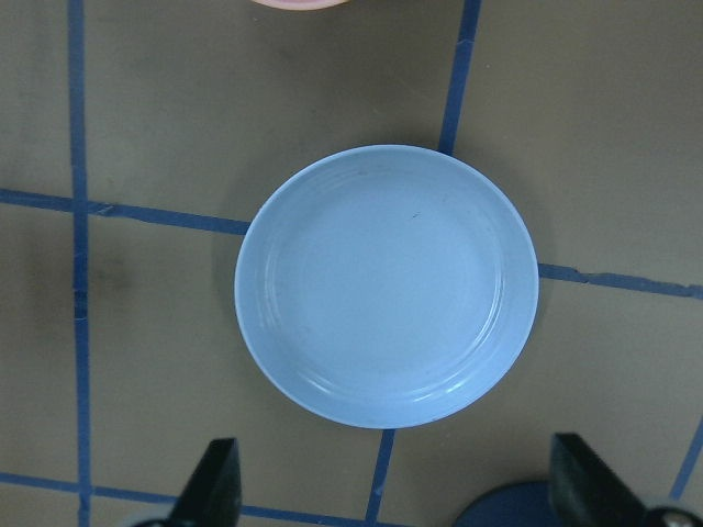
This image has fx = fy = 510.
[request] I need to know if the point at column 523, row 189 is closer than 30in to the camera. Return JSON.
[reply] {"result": true}
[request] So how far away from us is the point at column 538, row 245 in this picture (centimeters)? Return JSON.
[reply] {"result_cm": 35.0}
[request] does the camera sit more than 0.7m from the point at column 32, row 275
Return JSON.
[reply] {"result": false}
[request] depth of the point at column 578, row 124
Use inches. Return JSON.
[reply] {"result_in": 12.8}
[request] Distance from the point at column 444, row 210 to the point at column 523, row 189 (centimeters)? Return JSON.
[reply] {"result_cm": 5.4}
